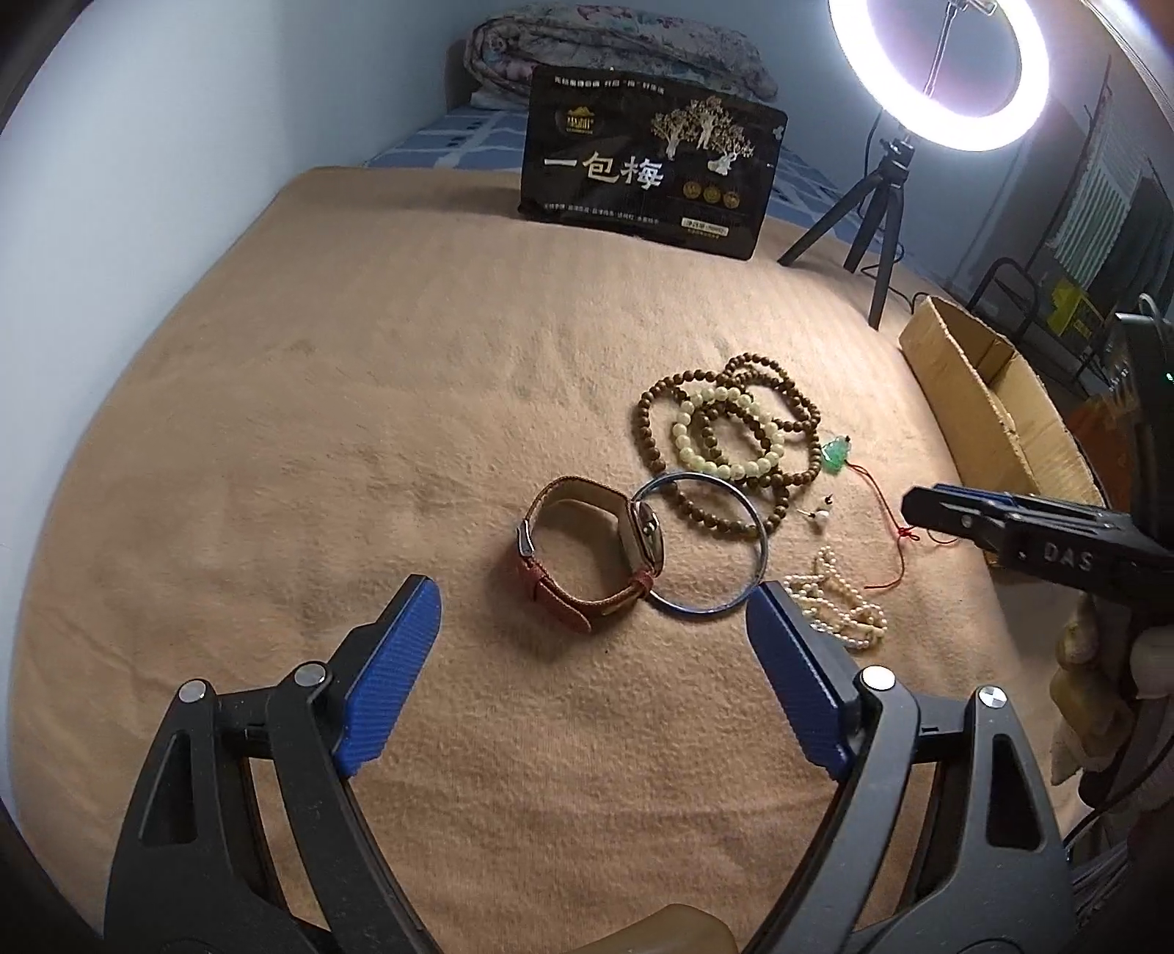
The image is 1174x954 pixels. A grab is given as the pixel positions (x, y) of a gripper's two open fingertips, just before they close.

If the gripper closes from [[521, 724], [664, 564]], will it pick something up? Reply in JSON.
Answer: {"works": false, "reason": "slips"}

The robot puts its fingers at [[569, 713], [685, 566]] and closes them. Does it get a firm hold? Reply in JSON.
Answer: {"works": false, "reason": "slips"}

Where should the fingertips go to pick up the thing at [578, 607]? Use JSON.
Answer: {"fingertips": [[498, 522], [679, 589]]}

